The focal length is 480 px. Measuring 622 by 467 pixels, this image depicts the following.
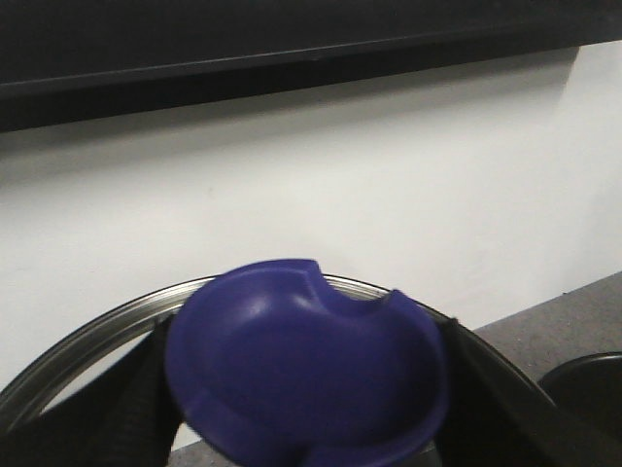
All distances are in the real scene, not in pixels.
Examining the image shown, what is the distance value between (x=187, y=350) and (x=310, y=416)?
0.03 meters

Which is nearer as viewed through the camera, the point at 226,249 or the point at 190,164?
the point at 190,164

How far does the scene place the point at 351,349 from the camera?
0.11 metres

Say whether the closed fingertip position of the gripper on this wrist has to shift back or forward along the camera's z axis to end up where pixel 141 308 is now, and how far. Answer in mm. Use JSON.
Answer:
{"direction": "forward", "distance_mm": 51}

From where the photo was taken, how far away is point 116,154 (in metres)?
0.31

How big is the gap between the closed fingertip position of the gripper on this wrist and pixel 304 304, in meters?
0.01

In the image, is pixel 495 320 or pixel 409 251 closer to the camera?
pixel 409 251

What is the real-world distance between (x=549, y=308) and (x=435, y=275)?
175 millimetres

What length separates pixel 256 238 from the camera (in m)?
0.38

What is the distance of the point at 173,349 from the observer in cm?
9.4

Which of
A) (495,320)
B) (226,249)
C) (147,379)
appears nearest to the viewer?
(147,379)

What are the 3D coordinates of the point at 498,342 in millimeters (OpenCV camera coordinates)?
(197, 136, 510)

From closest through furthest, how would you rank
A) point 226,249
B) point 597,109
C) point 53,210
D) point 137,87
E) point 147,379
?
point 147,379, point 137,87, point 53,210, point 226,249, point 597,109

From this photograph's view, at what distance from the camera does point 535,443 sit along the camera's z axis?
67 mm

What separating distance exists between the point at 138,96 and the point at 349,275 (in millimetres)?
255

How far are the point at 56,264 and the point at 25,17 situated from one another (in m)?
0.16

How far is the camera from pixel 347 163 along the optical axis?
0.39m

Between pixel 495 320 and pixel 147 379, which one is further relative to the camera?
pixel 495 320

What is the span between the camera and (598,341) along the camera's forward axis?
505 millimetres

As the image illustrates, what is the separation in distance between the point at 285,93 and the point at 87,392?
293 millimetres

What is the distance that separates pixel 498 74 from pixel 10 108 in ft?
1.21

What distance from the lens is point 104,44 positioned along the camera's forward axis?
0.794ft

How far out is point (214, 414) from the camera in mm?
84

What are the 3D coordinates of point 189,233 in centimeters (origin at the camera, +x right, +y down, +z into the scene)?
(-9.0, 1.5, 35.4)

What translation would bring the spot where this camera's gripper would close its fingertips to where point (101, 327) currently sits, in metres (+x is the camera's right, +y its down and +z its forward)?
(-0.069, 0.004, 0.043)

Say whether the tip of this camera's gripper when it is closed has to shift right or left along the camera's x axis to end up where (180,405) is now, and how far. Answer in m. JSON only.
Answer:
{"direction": "left", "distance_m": 0.023}

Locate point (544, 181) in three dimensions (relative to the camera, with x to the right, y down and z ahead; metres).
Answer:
(0.238, -0.033, 0.493)
